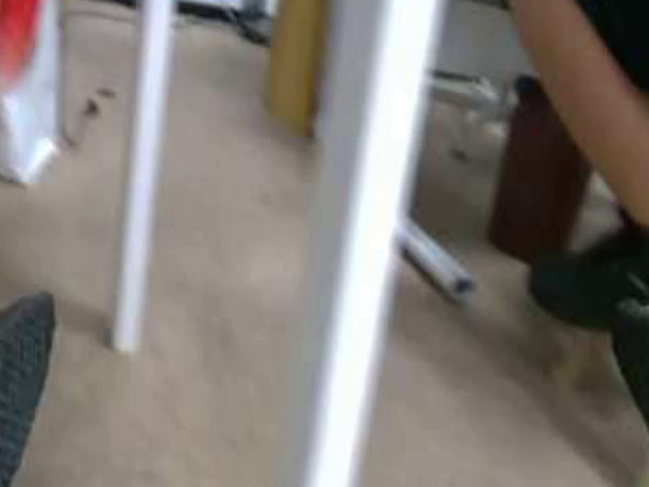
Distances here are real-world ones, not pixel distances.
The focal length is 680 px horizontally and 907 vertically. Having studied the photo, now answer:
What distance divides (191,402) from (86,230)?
429 mm

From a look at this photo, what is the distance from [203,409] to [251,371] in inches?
4.38

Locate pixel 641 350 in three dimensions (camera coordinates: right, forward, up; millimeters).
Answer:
(52, 116, -13)

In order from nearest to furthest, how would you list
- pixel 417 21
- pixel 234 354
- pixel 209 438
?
pixel 417 21 → pixel 209 438 → pixel 234 354

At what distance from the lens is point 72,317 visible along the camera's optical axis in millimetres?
932

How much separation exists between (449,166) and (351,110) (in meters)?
1.797

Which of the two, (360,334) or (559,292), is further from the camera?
(559,292)

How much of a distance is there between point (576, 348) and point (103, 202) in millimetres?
861

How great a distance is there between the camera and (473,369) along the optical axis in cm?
108.8

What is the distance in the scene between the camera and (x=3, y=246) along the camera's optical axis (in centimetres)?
104.7

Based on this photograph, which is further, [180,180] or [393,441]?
[180,180]

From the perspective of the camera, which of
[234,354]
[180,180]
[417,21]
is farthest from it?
[180,180]

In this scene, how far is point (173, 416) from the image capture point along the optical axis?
816 millimetres

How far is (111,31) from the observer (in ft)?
7.935

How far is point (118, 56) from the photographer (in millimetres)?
2194

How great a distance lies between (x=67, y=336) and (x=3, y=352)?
0.857 meters

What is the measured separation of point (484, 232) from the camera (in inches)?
66.58

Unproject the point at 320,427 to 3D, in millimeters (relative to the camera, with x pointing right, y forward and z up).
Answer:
(-2, 349, -71)

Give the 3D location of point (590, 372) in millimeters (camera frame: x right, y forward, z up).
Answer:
(437, 1153, -161)

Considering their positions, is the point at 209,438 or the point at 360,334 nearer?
the point at 360,334

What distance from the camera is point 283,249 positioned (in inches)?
50.93

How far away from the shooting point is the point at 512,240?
1646 millimetres

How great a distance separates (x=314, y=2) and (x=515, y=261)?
768 mm
